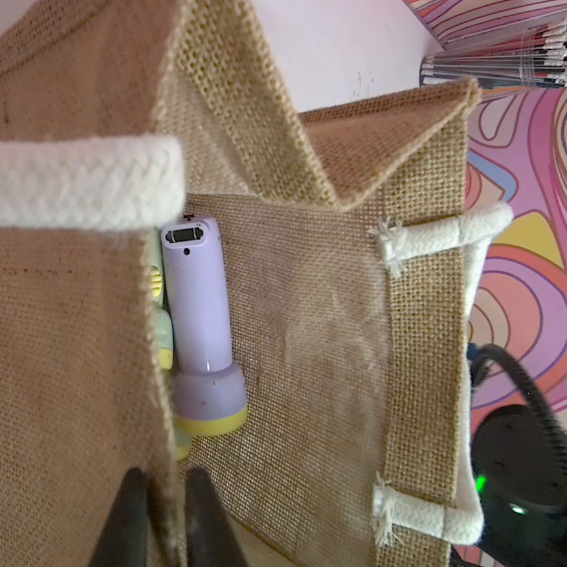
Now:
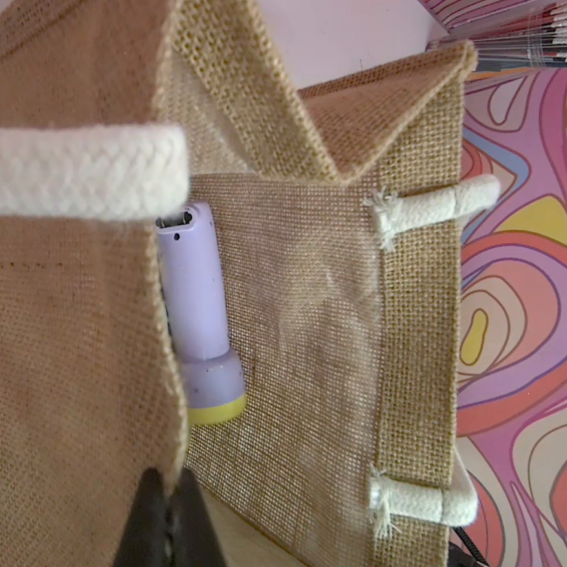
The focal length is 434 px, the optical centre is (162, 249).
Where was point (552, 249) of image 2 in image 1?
[536, 264]
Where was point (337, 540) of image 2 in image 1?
[340, 547]
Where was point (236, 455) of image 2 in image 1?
[238, 463]
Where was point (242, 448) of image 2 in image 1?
[244, 457]
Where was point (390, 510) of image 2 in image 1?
[392, 519]
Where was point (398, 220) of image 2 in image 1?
[403, 248]
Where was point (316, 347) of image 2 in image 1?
[323, 360]
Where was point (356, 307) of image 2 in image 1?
[363, 327]
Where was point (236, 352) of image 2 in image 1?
[240, 363]
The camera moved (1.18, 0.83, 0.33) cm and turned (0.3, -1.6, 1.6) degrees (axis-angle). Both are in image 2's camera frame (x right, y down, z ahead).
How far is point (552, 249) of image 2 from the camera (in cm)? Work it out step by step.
Same point in image 1: (536, 264)
Lens distortion: small
Corrected for the turn = (536, 264) rotated by (-0.3, 1.6, -1.6) degrees = (558, 256)
Shift in y = 256 - 249 = 7 px, too small to triangulate
Estimated depth ≈ 67.9 cm
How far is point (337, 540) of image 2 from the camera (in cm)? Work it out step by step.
Same point in image 1: (340, 547)
Lens distortion: small, but non-square pixels can throw off triangulation
Estimated depth ≈ 22.4 cm
